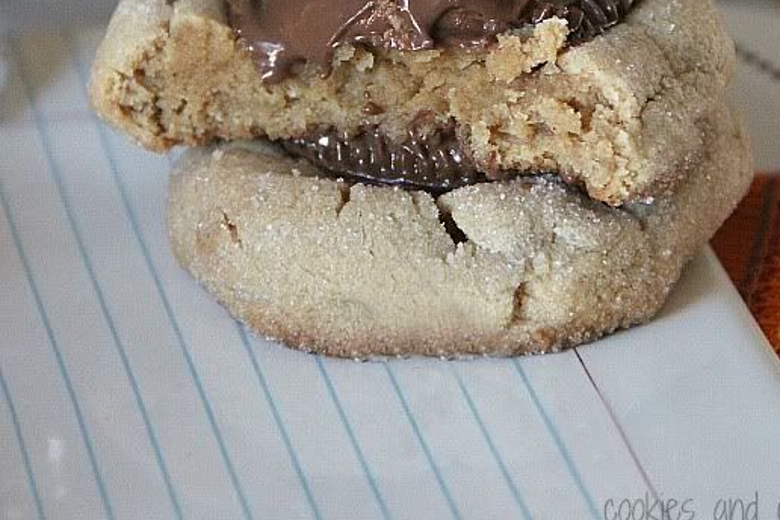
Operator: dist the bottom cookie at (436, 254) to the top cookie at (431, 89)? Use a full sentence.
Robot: The straight-line distance between the bottom cookie at (436, 254) and the top cookie at (431, 89) is 2.1 centimetres.
